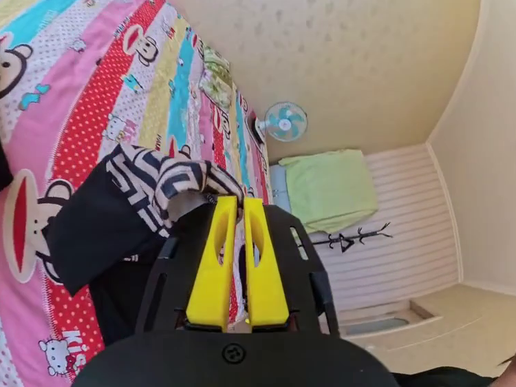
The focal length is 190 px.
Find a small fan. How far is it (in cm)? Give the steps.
Pixel: (285, 121)
Endpoints: (265, 111), (304, 131)
Span in the image = √((304 - 265)² + (131 - 111)²) = 44 px
Real span ≈ 33.3 cm
Distance from the camera = focal length · real span / span in the image = 190 · 33.3 / 44 = 143.8 cm
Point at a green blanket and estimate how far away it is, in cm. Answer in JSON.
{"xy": [329, 189], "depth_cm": 214.5}
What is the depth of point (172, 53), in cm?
66.3
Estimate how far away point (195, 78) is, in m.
0.825
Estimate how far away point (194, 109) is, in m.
0.780
